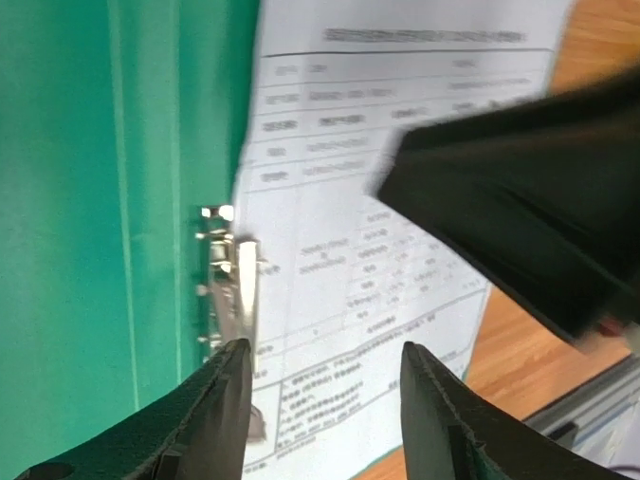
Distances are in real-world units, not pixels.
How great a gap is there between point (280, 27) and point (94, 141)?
81 millimetres

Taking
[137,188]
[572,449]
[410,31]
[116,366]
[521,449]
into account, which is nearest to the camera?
[521,449]

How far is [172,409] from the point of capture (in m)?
0.099

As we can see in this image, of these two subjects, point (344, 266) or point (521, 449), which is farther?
point (344, 266)

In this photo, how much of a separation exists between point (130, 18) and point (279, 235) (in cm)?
11.0

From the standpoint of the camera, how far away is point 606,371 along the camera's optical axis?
0.690m

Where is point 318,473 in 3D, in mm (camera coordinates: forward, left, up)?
(370, 1, -144)

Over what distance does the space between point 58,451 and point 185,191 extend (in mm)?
116

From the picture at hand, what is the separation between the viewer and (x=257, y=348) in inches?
11.47

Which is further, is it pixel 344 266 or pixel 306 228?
pixel 344 266

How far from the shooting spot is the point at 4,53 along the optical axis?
6.99 inches

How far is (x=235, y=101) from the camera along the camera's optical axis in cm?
23.3

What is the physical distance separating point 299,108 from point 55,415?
0.506ft

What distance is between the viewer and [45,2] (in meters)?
0.180

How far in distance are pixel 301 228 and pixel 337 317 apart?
0.066 meters

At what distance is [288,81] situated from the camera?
0.805 ft

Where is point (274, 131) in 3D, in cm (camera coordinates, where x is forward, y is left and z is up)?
(25.0, 1.8, 4.3)

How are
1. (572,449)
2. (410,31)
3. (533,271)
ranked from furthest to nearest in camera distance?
1. (572,449)
2. (410,31)
3. (533,271)

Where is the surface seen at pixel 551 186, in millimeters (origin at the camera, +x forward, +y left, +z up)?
(169, -64, 15)

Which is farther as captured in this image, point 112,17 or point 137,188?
point 137,188

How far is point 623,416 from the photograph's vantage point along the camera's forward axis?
2.576ft

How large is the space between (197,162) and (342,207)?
0.083 m

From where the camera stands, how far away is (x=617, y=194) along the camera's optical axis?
16.4cm
